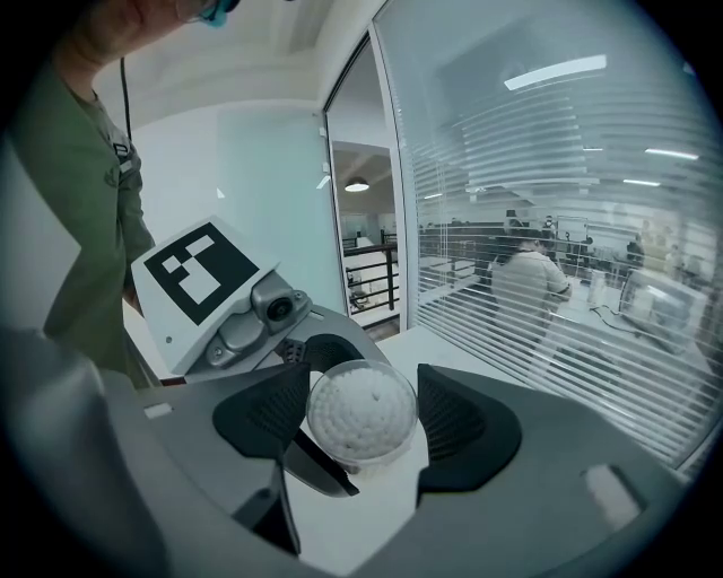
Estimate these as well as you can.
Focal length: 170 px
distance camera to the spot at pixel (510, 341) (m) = 0.358
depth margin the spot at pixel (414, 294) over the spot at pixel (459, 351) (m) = 0.186
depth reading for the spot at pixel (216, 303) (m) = 0.096
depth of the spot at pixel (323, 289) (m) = 1.495
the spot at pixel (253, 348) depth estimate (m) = 0.109
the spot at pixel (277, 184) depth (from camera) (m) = 1.129
